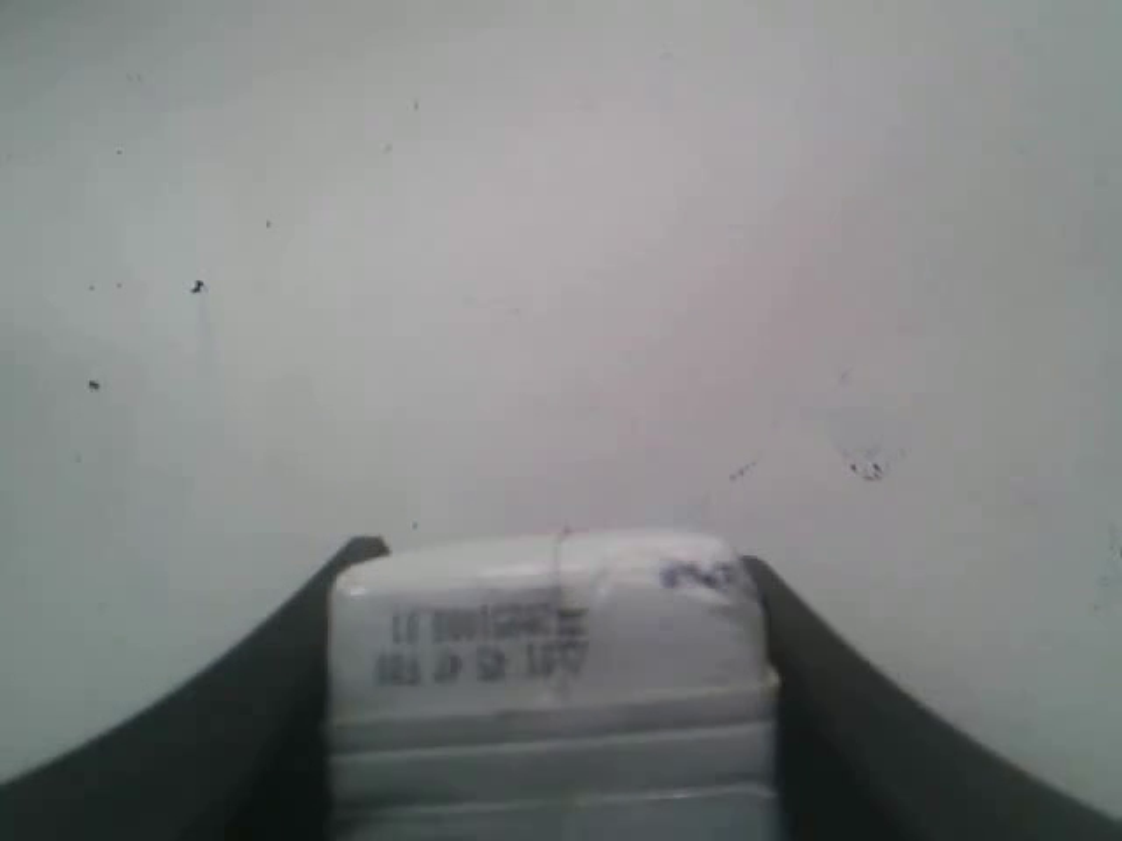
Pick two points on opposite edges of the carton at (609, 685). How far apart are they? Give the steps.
Actual size ≈ 4.3 cm
Edges: (328, 685), (777, 685)
Apparent size = 777 − 328 = 449 px
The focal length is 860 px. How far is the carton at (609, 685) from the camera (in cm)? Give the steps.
Distance from the camera = focal length × actual size ÷ apparent size = 860 × 4.3 ÷ 449 = 8.2 cm
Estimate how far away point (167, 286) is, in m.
0.22
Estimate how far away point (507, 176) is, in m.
0.21
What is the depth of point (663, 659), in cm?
8.5
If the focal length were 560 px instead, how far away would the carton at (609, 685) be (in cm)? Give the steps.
Distance from the camera = focal length × actual size ÷ apparent size = 560 × 4.3 ÷ 449 = 5.4 cm
